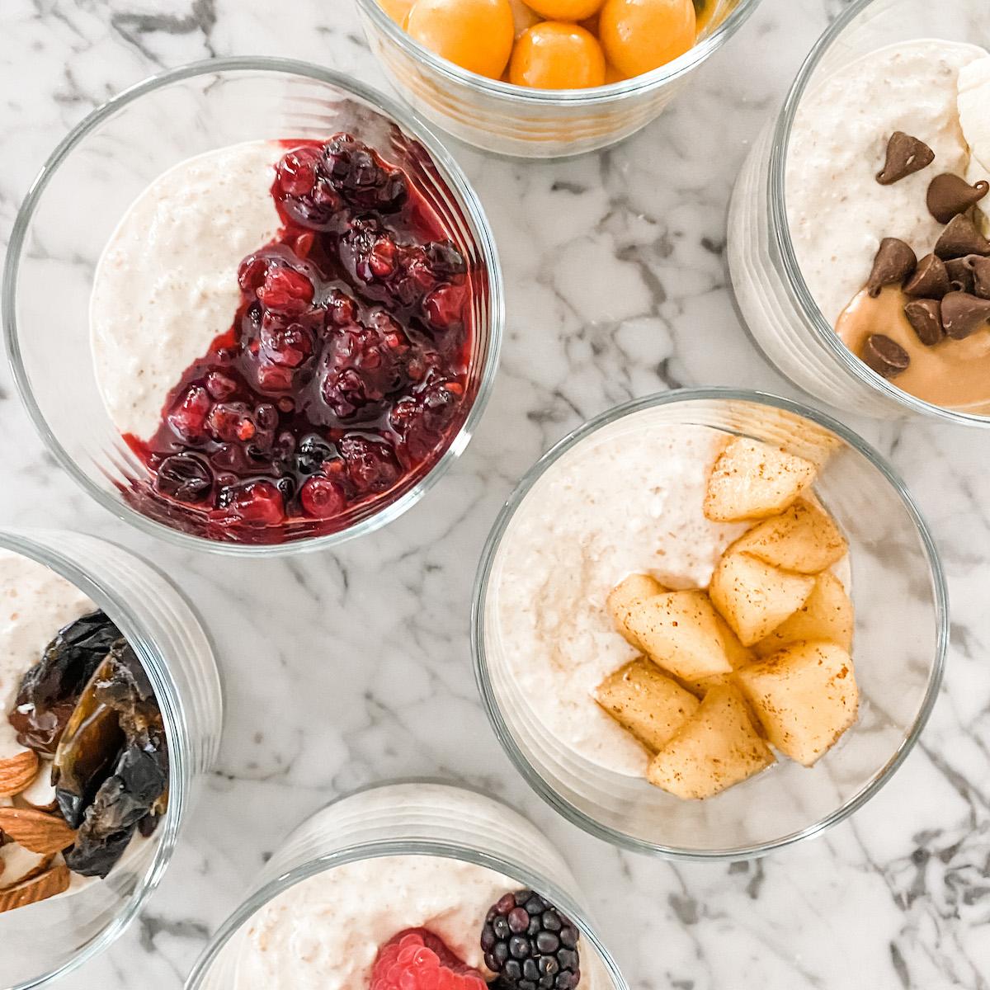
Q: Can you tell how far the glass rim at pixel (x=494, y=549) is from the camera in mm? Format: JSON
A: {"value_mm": 257}
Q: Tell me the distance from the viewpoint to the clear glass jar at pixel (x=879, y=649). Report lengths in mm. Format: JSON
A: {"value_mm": 274}
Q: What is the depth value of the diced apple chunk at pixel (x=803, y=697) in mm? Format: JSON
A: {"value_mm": 260}
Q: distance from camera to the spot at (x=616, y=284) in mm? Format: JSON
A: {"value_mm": 289}
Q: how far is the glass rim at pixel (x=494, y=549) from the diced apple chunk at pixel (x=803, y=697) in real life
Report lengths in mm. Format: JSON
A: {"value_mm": 64}
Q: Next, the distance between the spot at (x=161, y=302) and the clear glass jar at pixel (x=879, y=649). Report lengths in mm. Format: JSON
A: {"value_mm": 153}
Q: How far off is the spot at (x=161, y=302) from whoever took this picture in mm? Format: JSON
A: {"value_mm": 259}
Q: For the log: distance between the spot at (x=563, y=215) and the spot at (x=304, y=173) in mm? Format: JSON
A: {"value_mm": 58}
